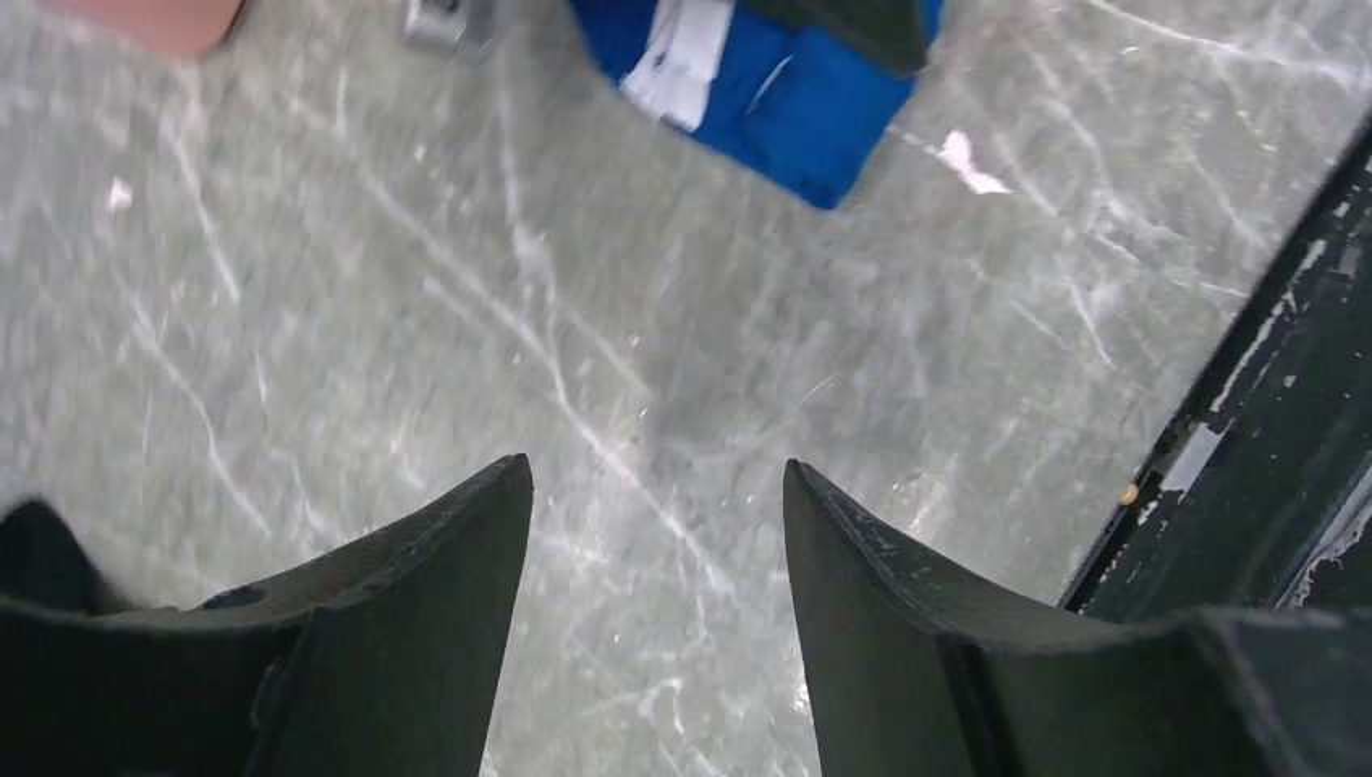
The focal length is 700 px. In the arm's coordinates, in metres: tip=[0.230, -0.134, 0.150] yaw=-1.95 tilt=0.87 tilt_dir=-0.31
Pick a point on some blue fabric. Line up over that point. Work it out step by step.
Blue fabric: pixel (798, 130)
Going straight down, the gripper lands at: (697, 429)
Error right in the picture: about 0.037 m
Error up in the picture: about 0.112 m
Picture right, in the arm's axes = (cos(yaw), sin(yaw)) = (cos(-1.95), sin(-1.95)) = (-0.370, -0.929)
Picture up, in the arm's axes = (-sin(yaw), cos(yaw)) = (0.929, -0.370)
Move = error right * picture right + error up * picture up = 0.037 * (-0.370, -0.929) + 0.112 * (0.929, -0.370) = (0.090, -0.076) m
Goal = tip + move = (0.230, -0.134) + (0.090, -0.076) = (0.320, -0.210) m
Length of the move = sqrt(0.090^2 + (-0.076)^2) = 0.118 m
Lined up to begin with (within 0.02 m)? 0.118 >= 0.02, so no
